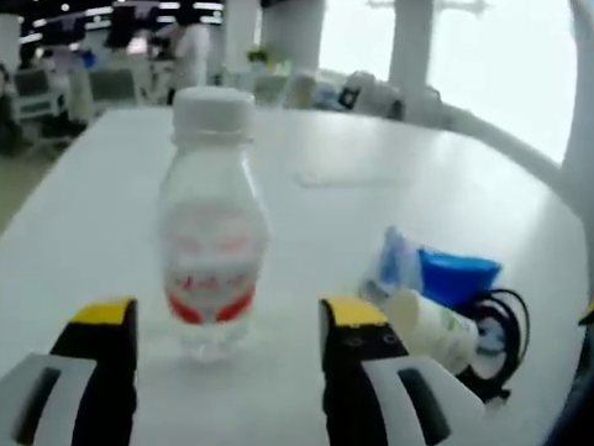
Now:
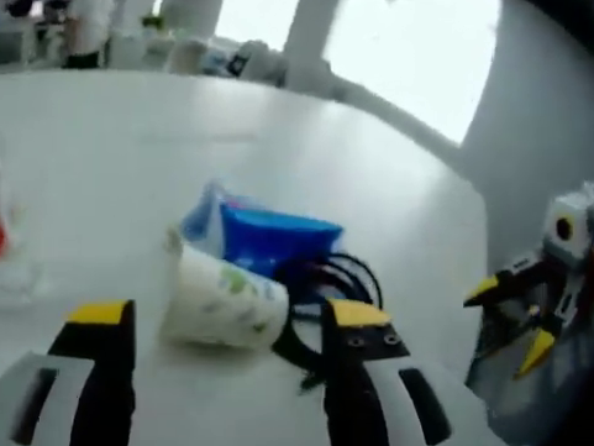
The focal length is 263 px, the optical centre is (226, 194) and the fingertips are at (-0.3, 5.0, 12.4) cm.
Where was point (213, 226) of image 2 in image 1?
[406, 270]
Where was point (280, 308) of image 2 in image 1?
[473, 342]
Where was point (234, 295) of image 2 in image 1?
[450, 332]
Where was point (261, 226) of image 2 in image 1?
[445, 267]
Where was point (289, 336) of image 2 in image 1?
[469, 366]
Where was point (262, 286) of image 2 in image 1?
[463, 323]
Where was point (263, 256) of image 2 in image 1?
[447, 295]
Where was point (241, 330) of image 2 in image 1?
[451, 362]
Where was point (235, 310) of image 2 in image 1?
[448, 345]
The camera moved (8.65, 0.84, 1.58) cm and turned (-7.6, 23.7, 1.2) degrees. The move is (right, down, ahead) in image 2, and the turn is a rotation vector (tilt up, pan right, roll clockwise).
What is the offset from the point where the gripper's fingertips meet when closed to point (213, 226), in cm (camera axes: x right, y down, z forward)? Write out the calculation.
In image 1: (406, 270)
Lens distortion: too large to triangulate
Depth ~ 22.5 cm
Right of the camera = (x - centre x) * depth / focal length = (213 - 226) * 22.5 / 263 = -1.1 cm
Down from the camera = (y - centre y) * depth / focal length = (226 - 194) * 22.5 / 263 = 2.7 cm
Offset = (right, down, depth) - fingertips = (-1.1, 2.7, 22.5) - (-0.3, 5.0, 12.4) = (-0.8, -2.3, 10.1) cm
Between the fingers? no
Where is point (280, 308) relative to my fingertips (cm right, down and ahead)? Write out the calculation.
In image 1: (473, 342)
Lens distortion: too large to triangulate
Depth ~ 16.1 cm
Right of the camera ~ 3.6 cm
Down from the camera ~ 7.6 cm
Offset = (right, down, depth) - fingertips = (3.6, 7.6, 16.1) - (-0.3, 5.0, 12.4) = (3.9, 2.6, 3.7) cm
Between the fingers? no
